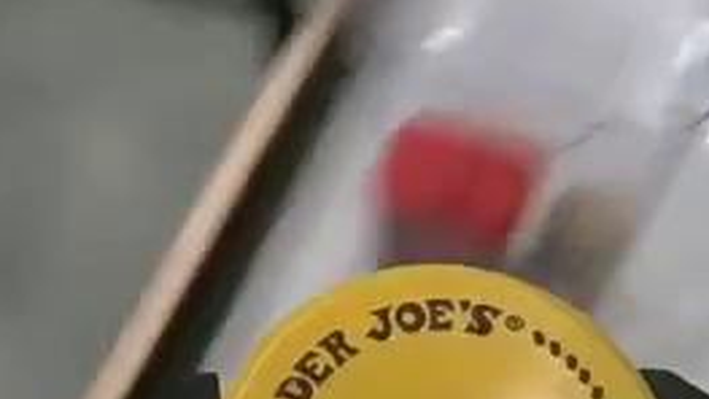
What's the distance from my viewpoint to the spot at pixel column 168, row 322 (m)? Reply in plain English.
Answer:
That's 0.417 m.
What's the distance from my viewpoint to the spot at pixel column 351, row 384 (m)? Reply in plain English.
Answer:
That's 0.084 m.
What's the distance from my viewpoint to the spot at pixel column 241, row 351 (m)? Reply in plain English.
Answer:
That's 0.418 m.
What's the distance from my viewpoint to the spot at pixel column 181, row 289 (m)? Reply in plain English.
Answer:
That's 0.426 m.
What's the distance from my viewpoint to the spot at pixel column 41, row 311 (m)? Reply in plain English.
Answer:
That's 1.402 m.
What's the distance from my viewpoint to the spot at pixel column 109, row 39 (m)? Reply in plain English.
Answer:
That's 1.717 m.
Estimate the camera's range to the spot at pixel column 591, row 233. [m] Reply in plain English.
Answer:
The camera is 0.383 m from the spot at pixel column 591, row 233.
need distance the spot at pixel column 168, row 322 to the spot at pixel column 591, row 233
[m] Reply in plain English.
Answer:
Looks like 0.201 m.
